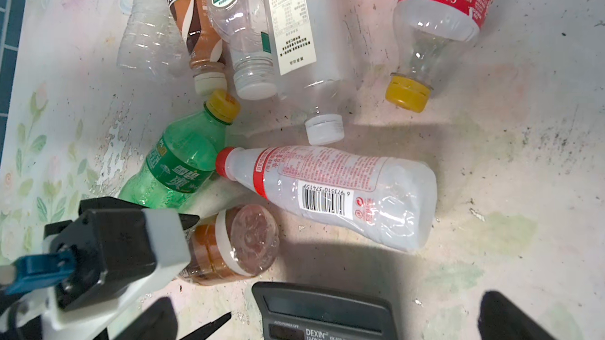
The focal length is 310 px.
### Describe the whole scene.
Several plastic bottles lie on a worn, pale surface with a faded leaf pattern, including a green one, a brownish one and a white one with a barcode. A dark device marked DEXIN sits at the bottom, and black and white gripper hardware with a blue part shows at the left.

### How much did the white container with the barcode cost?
The photo doesn't show what it cost, so I can't tell.

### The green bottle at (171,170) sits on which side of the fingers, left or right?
Going by the photo, left.

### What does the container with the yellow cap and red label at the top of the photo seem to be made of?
It seems to be made of clear plastic.

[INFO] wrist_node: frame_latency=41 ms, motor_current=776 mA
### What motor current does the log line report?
The log line reports a motor current of 776 mA.

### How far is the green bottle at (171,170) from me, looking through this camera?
It's 290 mm away.

